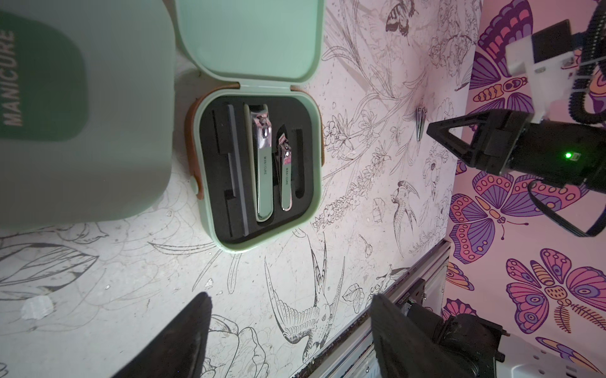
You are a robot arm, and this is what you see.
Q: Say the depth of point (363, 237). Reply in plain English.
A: I'd estimate 30.3 cm.
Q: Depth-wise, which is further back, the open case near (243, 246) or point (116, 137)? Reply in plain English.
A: The open case near (243, 246) sits farther back.
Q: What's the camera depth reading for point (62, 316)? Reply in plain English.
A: It's about 11.6 cm away.
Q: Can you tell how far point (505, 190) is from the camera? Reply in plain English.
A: 50.4 cm from the camera.
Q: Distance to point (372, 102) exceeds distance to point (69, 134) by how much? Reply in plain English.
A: Looks like 17.4 cm.
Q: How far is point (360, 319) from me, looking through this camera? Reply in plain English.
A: Close to 34.1 cm.
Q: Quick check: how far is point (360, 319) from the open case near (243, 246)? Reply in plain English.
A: About 28.4 cm apart.
